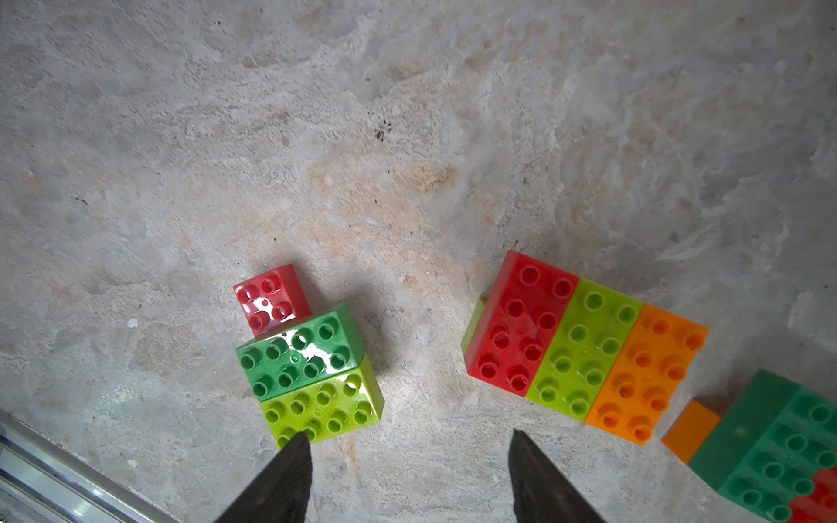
Relative distance to fingertips: is the green brick at (600, 317) or the lime brick at (338, 404) closer?
the lime brick
